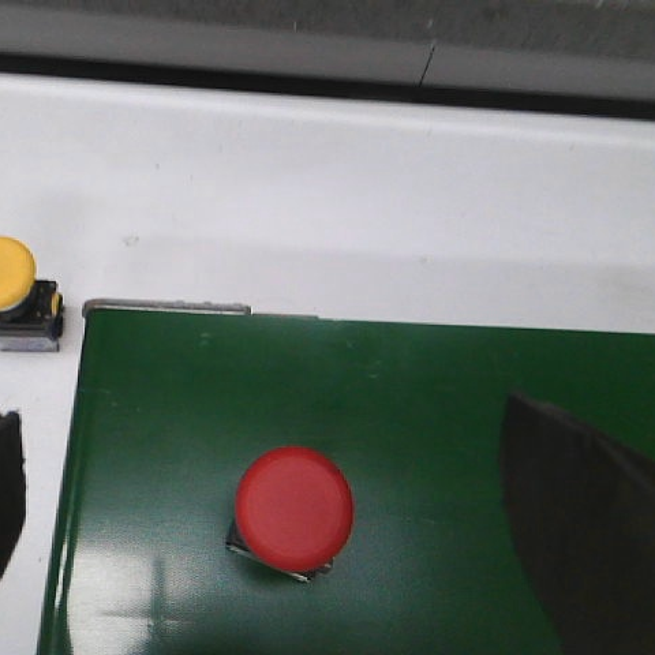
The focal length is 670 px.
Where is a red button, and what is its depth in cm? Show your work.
Location: (294, 501)
Edges: (294, 446), (294, 571)
Apparent span = 571 − 446 = 125 px
Actual span ≈ 3.8 cm
Distance from the camera = focal length × actual span ÷ apparent span = 670 × 3.8 ÷ 125 = 20.4 cm
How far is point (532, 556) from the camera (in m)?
0.091
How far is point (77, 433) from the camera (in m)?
0.295
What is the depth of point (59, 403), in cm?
36.5
